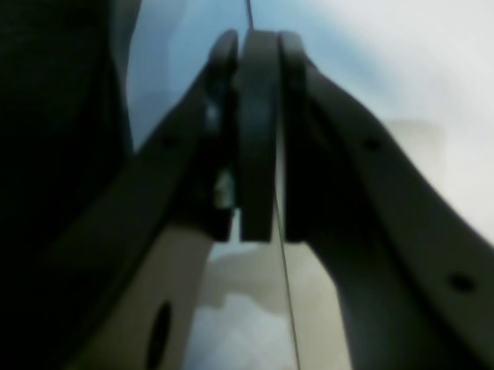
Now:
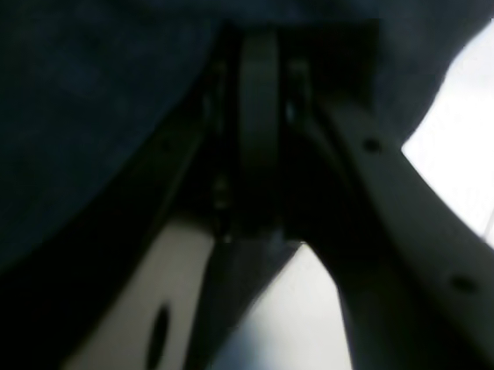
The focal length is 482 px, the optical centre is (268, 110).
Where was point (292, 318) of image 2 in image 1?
[143, 72]
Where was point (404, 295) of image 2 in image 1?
on the gripper
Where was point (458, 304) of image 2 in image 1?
on the gripper
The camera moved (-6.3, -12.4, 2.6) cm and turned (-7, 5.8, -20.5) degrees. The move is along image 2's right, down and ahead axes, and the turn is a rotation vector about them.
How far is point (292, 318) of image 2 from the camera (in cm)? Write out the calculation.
In image 1: (143, 72)
Lens distortion: small
Without the rotation = (143, 72) rotated by (7, -5.8, 20.5) degrees = (120, -42)
Shift in y = -42 − 318 = -360 px
Pixels from centre = -42 − 110 = -152 px
Depth = (focal length × move down − pixels from centre × move ahead) / shift = (482 × (-12.4) − (-152) × 2.6) / (-360) = (-5976.8 − (-395.2)) / (-360) = -5581.6 / (-360) = 15.5 cm
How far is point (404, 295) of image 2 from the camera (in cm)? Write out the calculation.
In image 1: it moves with the camera, so can't triangulate
Depth by eye ≈ 6.0 cm
